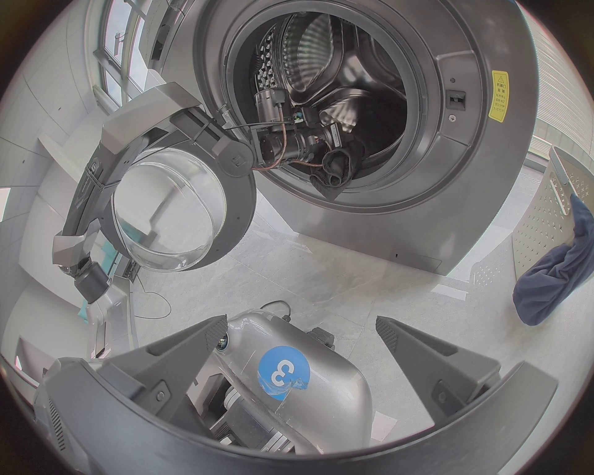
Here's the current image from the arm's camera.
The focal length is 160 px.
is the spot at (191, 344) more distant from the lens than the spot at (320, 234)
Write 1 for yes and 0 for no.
0
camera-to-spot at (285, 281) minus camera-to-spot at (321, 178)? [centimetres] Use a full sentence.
In this image, the spot at (285, 281) is behind the spot at (321, 178) by roughly 30.4 cm.
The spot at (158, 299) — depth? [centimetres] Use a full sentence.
The depth of the spot at (158, 299) is 97.8 cm.
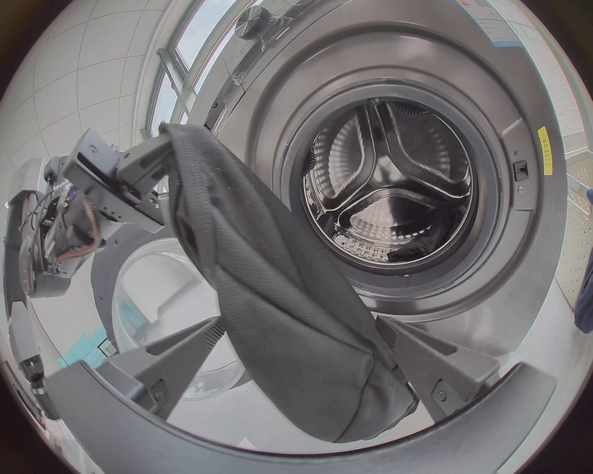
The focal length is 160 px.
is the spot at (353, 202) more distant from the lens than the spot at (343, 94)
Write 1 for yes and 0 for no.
1
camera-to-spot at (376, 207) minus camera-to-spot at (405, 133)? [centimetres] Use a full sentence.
In this image, the spot at (376, 207) is behind the spot at (405, 133) by roughly 15.8 cm.
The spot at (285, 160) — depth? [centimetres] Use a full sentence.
The depth of the spot at (285, 160) is 22.4 cm.
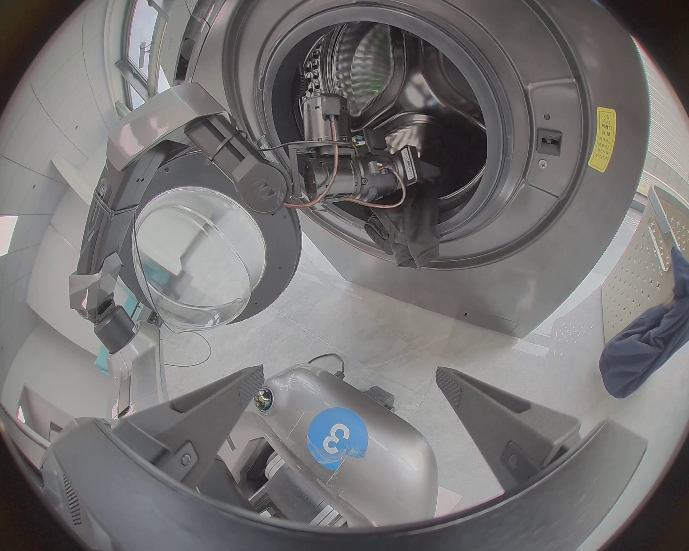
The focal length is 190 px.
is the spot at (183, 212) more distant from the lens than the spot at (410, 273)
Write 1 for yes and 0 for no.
0
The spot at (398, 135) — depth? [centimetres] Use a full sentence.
The depth of the spot at (398, 135) is 41.1 cm.
